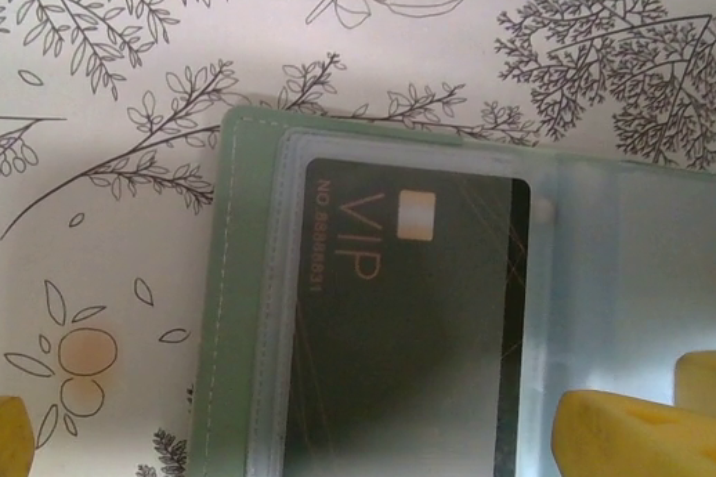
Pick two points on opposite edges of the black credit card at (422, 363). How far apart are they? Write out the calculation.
Actual span: about 5.4 cm
Edge pixels: (293, 354), (519, 371)
Span in pixels = sqrt((519 - 293)^2 + (371 - 354)^2) = 227 px
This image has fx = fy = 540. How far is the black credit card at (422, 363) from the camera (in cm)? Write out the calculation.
Depth = focal length * actual span / span in pixels = 540 * 5.4 / 227 = 12.8 cm
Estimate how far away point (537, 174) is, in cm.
12.8
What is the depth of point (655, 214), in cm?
13.4
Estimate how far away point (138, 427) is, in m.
0.122
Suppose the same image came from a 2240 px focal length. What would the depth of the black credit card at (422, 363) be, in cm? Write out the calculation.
Depth = focal length * actual span / span in pixels = 2240 * 5.4 / 227 = 53.3 cm
